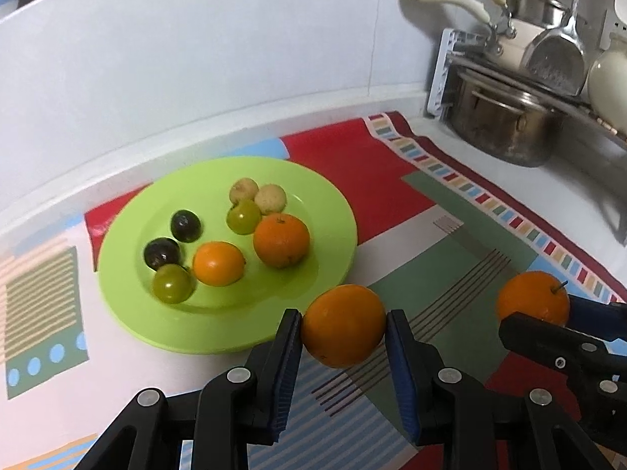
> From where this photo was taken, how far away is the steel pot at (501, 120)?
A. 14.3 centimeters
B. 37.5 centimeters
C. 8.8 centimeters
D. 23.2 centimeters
B.
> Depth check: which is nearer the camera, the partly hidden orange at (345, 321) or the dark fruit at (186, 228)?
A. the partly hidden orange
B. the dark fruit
A.
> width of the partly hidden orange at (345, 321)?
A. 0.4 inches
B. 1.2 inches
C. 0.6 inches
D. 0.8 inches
B.
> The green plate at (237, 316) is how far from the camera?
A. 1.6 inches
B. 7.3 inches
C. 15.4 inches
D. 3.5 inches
B.
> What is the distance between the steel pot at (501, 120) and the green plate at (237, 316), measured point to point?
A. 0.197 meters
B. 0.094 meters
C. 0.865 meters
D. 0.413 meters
D.
